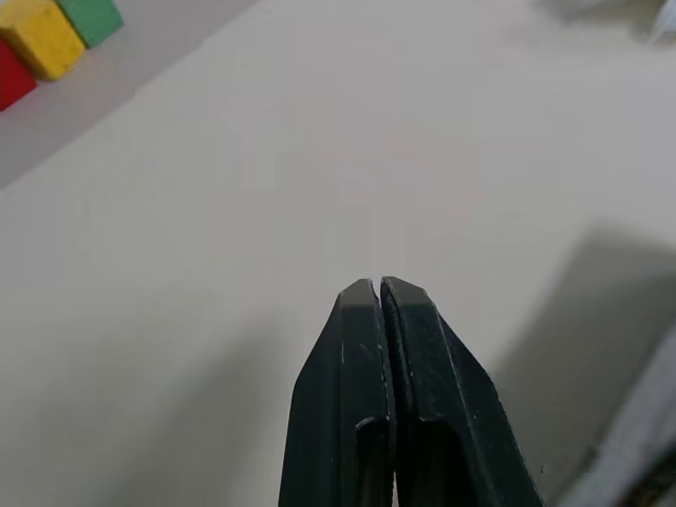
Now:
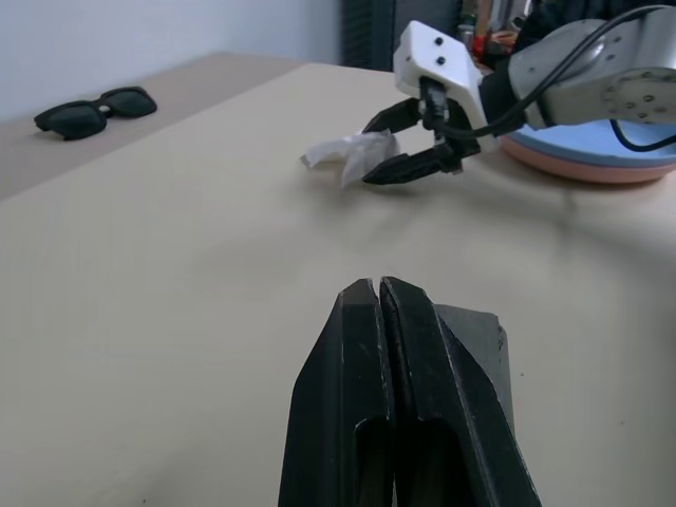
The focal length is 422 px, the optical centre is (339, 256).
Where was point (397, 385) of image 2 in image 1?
on the gripper
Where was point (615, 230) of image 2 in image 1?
out of view
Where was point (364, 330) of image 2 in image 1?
on the gripper
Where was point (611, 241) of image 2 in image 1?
out of view
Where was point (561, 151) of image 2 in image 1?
out of view
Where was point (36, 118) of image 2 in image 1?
out of view
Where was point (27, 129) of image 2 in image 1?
out of view
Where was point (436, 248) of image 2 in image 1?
out of view
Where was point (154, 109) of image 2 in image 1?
out of view
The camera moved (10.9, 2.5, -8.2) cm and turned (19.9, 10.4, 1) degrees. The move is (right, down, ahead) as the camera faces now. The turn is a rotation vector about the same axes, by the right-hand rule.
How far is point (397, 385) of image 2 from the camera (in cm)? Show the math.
Same point in image 1: it moves with the camera, so can't triangulate
Depth by eye ≈ 6.5 cm
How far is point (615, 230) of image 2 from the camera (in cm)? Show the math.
Same point in image 1: out of view, so can't triangulate
Depth by eye ≈ 31.7 cm
